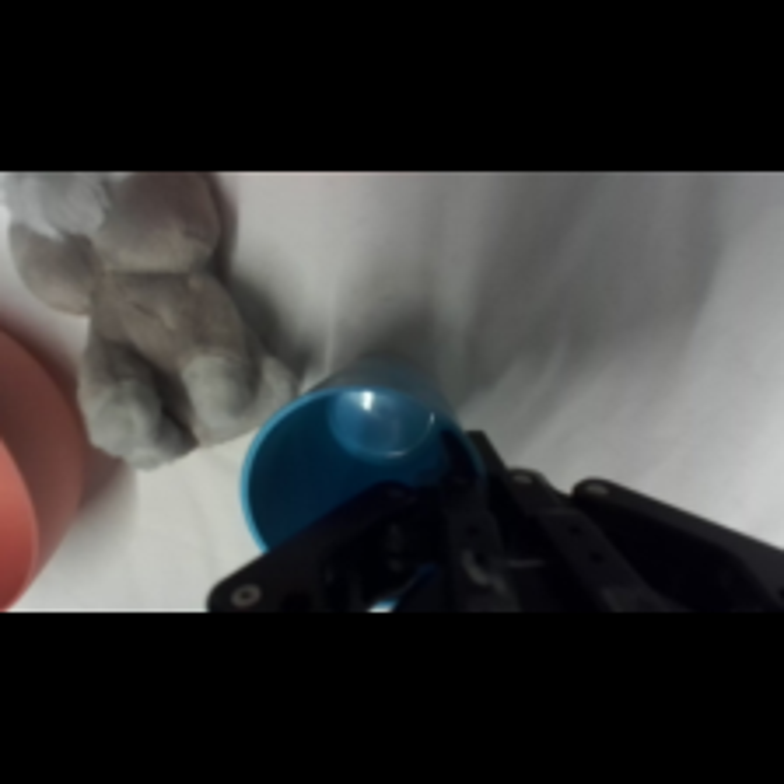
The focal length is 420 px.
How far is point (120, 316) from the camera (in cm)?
15.1
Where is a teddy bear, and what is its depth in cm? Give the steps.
Pixel: (169, 365)
Edge pixels: (102, 204), (206, 442)
Size in pixels = sqrt((206 - 102)^2 + (442 - 204)^2) = 260 px
True size ≈ 8.8 cm
Depth = focal length * true size / size in pixels = 420 * 8.8 / 260 = 14.2 cm
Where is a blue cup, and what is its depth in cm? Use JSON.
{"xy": [372, 421], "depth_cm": 19.6}
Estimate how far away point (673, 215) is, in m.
0.166
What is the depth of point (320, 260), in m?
0.186
